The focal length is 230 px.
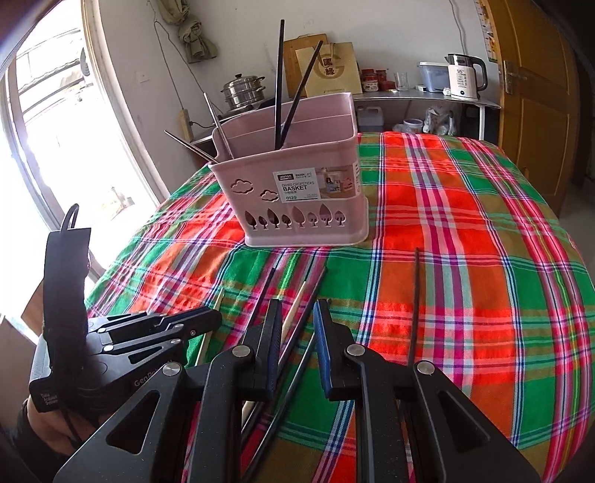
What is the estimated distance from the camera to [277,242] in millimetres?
258

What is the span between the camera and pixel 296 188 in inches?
8.08

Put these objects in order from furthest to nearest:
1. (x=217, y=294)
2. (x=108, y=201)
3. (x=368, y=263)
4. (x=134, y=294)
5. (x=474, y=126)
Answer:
(x=108, y=201), (x=474, y=126), (x=134, y=294), (x=217, y=294), (x=368, y=263)

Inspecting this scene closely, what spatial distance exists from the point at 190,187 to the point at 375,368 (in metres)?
0.54

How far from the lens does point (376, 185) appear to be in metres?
0.30

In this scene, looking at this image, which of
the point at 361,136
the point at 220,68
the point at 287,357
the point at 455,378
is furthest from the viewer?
the point at 220,68

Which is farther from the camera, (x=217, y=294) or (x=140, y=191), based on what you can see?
(x=140, y=191)

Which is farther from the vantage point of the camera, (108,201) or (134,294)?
(108,201)

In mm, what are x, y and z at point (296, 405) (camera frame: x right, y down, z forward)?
(0, 110, 134)

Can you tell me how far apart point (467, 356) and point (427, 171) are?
28.6cm

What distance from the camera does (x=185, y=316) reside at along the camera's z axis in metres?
0.18

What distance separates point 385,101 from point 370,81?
0.629ft

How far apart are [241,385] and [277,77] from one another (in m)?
0.23

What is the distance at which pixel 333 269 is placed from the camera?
21.5cm

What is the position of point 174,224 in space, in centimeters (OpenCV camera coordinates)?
(-21.5, -4.3, 36.4)

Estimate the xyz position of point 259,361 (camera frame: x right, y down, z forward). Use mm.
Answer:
(-13, 41, 76)

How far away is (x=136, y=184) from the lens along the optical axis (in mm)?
1209

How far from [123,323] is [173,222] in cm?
26.9

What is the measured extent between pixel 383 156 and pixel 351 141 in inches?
9.62

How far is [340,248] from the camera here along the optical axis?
233 millimetres

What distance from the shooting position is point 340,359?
0.07 metres

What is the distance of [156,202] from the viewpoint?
4.176 ft

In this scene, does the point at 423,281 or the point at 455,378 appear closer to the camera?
the point at 455,378
